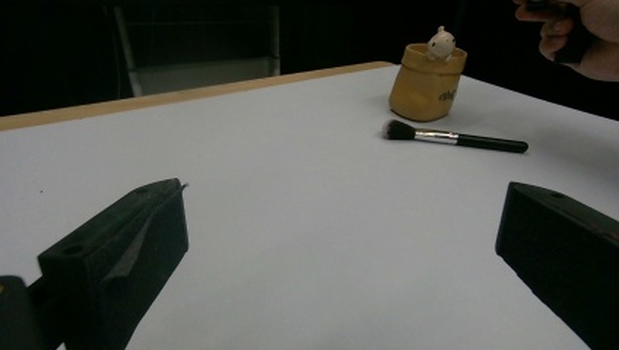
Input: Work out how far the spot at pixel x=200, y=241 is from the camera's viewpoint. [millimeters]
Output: 207
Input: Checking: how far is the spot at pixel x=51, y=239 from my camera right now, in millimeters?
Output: 198
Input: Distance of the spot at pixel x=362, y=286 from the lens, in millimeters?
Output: 185
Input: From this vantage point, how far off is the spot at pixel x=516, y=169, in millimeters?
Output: 306
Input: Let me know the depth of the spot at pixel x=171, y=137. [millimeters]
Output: 321
